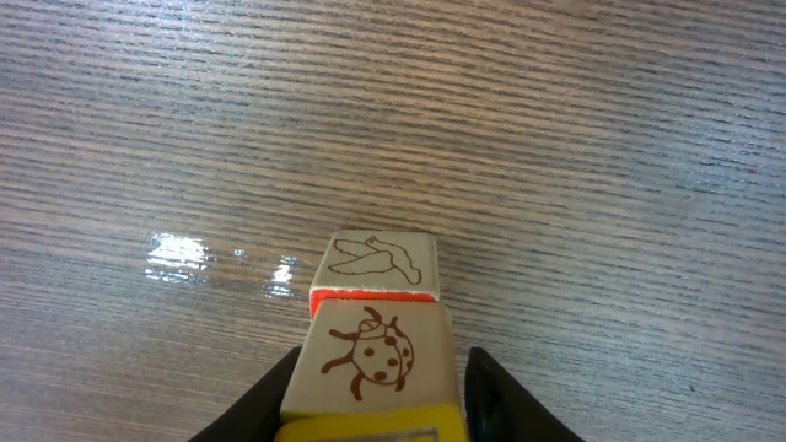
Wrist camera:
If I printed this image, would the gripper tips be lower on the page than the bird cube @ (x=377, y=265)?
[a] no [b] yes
[b]
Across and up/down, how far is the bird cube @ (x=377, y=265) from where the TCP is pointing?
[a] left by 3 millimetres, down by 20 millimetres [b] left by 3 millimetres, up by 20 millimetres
[b]
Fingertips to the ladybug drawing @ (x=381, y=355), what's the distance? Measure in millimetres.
20 millimetres.
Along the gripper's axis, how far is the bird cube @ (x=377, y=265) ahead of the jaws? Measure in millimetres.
13 millimetres.
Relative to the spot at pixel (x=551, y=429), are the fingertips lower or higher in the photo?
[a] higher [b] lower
[a]
